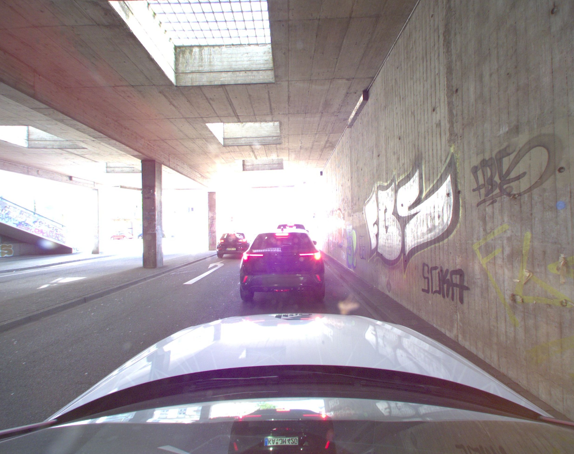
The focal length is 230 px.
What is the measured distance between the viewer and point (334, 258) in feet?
34.0

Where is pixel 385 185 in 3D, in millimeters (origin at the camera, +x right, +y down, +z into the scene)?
(2079, -859, 4738)

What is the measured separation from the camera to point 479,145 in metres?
2.39

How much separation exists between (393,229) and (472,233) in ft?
6.34

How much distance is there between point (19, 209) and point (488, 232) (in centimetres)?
1999

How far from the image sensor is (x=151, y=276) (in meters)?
7.27

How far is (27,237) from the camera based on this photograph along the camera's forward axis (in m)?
13.8

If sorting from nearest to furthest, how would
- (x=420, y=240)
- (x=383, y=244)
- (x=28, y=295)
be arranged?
1. (x=420, y=240)
2. (x=383, y=244)
3. (x=28, y=295)

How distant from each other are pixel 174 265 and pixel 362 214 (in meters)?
7.51

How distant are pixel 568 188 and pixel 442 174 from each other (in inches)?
54.0

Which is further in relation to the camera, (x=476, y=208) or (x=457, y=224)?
(x=457, y=224)

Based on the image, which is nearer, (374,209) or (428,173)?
(428,173)

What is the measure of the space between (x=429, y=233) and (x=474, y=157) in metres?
1.18

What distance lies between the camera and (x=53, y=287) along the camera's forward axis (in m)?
5.88

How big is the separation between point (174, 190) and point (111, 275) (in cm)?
1195

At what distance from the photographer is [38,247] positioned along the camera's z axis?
15.4 metres

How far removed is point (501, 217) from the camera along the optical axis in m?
2.16

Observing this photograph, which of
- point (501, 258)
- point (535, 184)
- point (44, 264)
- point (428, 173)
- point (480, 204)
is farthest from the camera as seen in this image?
point (44, 264)

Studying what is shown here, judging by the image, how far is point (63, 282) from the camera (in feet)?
23.0

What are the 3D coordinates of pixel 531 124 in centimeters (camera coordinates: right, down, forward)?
(207, -85, 188)

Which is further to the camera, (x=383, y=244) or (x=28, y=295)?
(x=28, y=295)

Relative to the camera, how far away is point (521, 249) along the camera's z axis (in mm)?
1979

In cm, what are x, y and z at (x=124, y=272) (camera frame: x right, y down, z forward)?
(-549, 152, 776)
